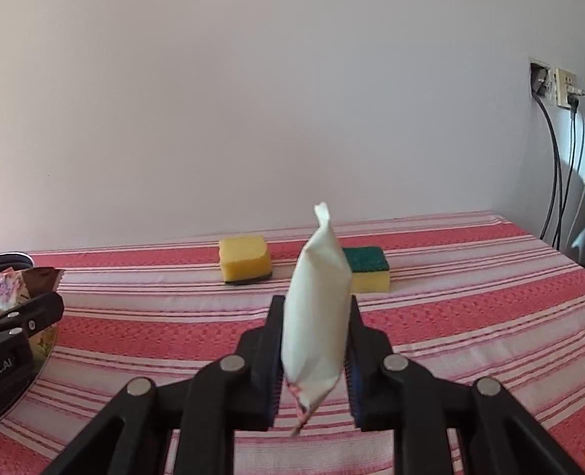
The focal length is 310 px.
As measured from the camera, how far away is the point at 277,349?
0.277 ft

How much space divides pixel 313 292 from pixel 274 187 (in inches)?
14.72

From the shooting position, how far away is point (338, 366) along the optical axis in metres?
0.079

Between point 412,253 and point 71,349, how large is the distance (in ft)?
1.304

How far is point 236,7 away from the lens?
33.4 centimetres

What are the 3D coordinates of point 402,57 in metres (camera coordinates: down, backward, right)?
(-0.265, -0.379, 0.159)

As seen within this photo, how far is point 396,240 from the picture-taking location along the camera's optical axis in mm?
408

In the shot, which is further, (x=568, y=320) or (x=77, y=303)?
(x=77, y=303)

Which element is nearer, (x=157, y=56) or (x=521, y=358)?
(x=521, y=358)

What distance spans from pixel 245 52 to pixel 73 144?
0.308 metres

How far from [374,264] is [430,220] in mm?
223

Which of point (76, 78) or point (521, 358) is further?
point (76, 78)

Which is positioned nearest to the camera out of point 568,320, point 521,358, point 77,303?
point 521,358

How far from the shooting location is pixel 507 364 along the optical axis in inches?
7.08

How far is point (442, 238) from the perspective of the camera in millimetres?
397

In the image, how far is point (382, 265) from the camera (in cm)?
29.6

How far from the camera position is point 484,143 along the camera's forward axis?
0.441 metres

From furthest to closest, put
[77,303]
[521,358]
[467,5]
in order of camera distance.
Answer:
[467,5] > [77,303] > [521,358]

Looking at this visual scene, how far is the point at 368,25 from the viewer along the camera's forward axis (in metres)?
0.356

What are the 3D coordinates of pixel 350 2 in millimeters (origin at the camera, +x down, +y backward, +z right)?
(-333, -340, 77)

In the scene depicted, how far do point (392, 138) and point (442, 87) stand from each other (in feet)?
0.404

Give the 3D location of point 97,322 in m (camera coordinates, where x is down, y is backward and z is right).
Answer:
(0.089, -0.265, -0.203)

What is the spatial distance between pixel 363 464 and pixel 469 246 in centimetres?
32.6
